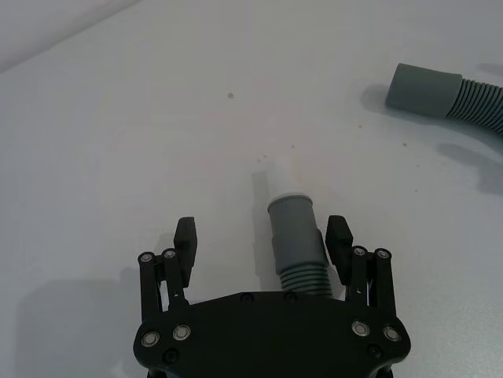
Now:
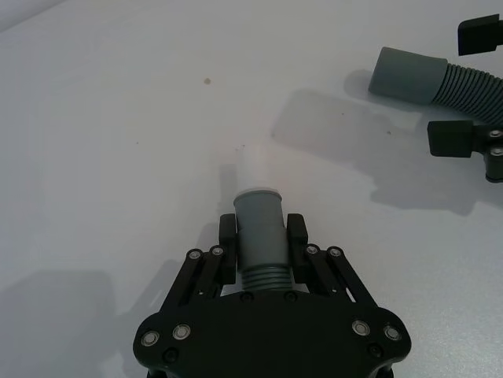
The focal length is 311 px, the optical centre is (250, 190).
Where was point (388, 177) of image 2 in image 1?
[405, 187]
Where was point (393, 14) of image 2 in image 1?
[408, 32]
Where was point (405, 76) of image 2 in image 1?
[420, 91]
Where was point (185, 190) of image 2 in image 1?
[211, 198]
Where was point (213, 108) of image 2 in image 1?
[237, 121]
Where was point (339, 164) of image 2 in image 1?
[358, 174]
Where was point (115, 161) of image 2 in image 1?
[146, 170]
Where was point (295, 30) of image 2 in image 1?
[314, 48]
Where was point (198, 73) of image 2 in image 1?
[223, 89]
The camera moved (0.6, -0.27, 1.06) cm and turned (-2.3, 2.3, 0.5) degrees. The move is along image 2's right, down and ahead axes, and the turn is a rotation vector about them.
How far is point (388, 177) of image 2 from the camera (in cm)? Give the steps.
Match in image 1: (405, 187)
Lens distortion: small
Without the rotation = (405, 187) rotated by (2.3, -2.3, -0.5) degrees = (390, 173)
Shift in y = 173 - 177 = -4 px, too small to triangulate
Depth ~ 18.6 cm
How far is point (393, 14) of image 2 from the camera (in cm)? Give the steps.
Match in image 1: (408, 32)
Lens distortion: small
Without the rotation = (408, 32) rotated by (2.3, -2.3, -0.5) degrees = (394, 18)
Shift in y = 18 - 14 = 4 px, too small to triangulate
Depth ~ 26.2 cm
